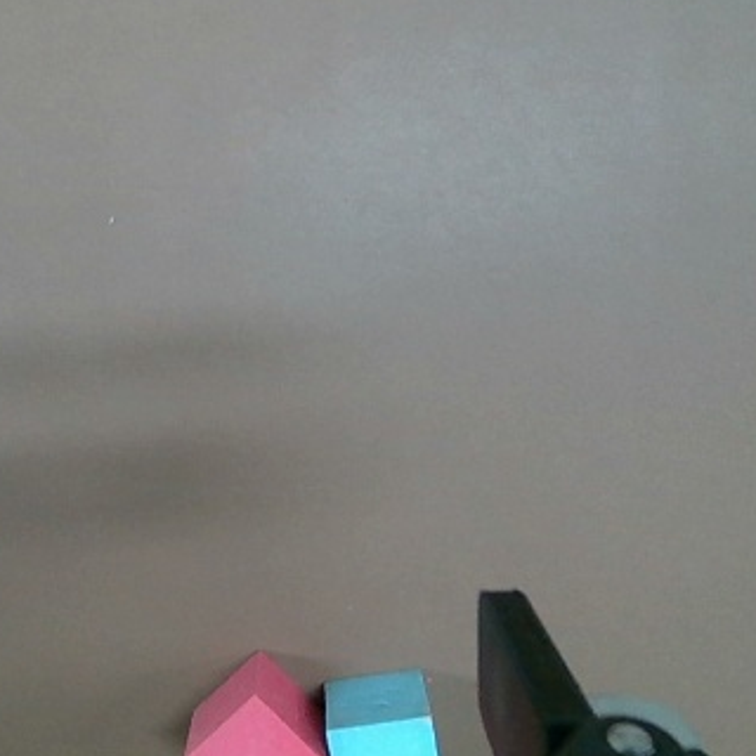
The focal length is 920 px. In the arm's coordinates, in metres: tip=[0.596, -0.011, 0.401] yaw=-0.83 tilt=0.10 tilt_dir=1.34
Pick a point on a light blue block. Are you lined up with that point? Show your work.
Light blue block: pixel (386, 747)
Going straight down, the gripper lands at: (286, 347)
Offset right in the image ≈ 0.055 m
Offset up in the image ≈ -0.225 m
Image right, in the arm's axes = (cos(yaw), sin(yaw)) = (cos(-0.83), sin(-0.83)) = (0.675, -0.738)
Image up, in the arm's axes = (-sin(yaw), cos(yaw)) = (0.738, 0.675)
Move = offset right * image right + offset up * image up = 0.055 * (0.675, -0.738) + (-0.225) * (0.738, 0.675) = (-0.129, -0.192) m
New position = tip + move = (0.596, -0.011) + (-0.129, -0.192) = (0.467, -0.203) m
Distance to move = sqrt((-0.129)^2 + (-0.192)^2) = 0.231 m
Lined up (within 0.02 m)? 0.231 >= 0.02, so no
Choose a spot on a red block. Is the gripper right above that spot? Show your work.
Red block: pixel (261, 743)
Going straight down, the gripper lands at: (286, 347)
Offset right in the image ≈ -0.016 m
Offset up in the image ≈ -0.221 m
Image right, in the arm's axes = (cos(yaw), sin(yaw)) = (cos(-0.83), sin(-0.83)) = (0.675, -0.738)
Image up, in the arm's axes = (-sin(yaw), cos(yaw)) = (0.738, 0.675)
Move = offset right * image right + offset up * image up = -0.016 * (0.675, -0.738) + (-0.221) * (0.738, 0.675) = (-0.174, -0.137) m
New position = tip + move = (0.596, -0.011) + (-0.174, -0.137) = (0.422, -0.148) m
Distance to move = sqrt((-0.174)^2 + (-0.137)^2) = 0.221 m
Lined up (within 0.02 m)? 0.221 >= 0.02, so no
